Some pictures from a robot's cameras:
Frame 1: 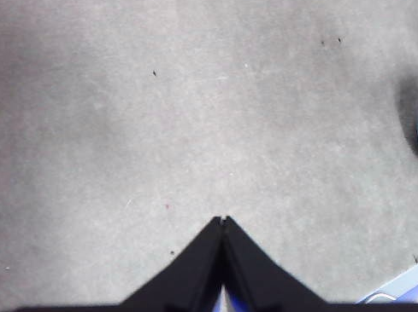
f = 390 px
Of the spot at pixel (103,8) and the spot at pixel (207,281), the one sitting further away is the spot at pixel (103,8).
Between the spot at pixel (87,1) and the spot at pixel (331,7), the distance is 255 millimeters.
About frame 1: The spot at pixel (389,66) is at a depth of 441 millimeters.
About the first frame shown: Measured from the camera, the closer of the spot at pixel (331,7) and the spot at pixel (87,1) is the spot at pixel (87,1).
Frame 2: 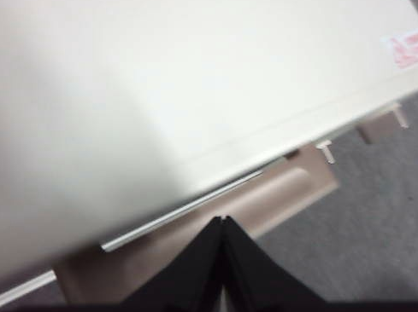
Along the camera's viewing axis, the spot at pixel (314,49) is 209 millimeters out.
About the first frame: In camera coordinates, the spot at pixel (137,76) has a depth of 320 millimeters.
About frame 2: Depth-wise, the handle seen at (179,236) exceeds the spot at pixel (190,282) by 66 millimeters.
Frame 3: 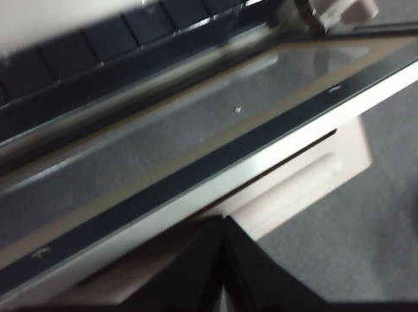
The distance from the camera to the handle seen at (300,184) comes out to 158 millimeters.
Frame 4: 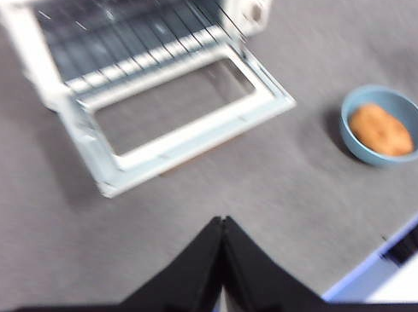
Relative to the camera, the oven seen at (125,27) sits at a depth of 607 millimeters.
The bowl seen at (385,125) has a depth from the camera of 519 millimeters.
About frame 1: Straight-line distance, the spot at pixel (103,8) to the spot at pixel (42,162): 134 millimeters.
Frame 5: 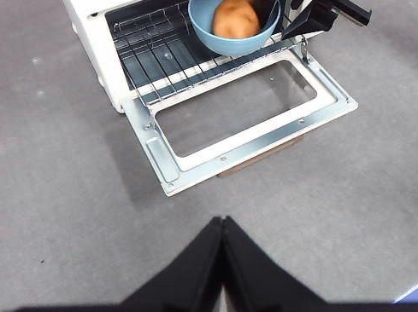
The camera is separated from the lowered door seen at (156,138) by 512 millimeters.
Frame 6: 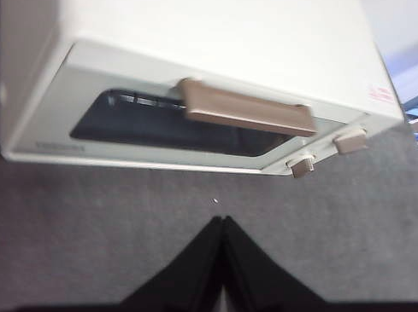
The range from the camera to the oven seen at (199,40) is 270 millimeters.
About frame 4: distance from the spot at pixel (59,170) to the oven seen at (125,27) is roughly 245 millimeters
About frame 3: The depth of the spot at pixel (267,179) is 151 millimeters.
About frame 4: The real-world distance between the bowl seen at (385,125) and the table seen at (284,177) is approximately 153 millimeters.
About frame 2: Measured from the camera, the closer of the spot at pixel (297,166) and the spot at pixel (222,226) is the spot at pixel (222,226).
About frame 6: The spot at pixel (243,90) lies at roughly 293 millimeters from the camera.
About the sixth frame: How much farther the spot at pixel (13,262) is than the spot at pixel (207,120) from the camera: 60 millimeters.
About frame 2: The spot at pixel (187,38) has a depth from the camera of 174 millimeters.
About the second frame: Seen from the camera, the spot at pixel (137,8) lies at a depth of 169 millimeters.
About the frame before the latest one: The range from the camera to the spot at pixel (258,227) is 492 millimeters.
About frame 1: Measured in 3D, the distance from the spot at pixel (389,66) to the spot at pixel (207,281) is 427 millimeters.
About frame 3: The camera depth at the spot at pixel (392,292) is 338 millimeters.
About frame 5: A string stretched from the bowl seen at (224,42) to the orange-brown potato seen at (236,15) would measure 41 millimeters.
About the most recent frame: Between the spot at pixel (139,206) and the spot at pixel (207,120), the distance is 185 millimeters.
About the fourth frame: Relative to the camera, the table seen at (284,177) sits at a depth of 537 millimeters.
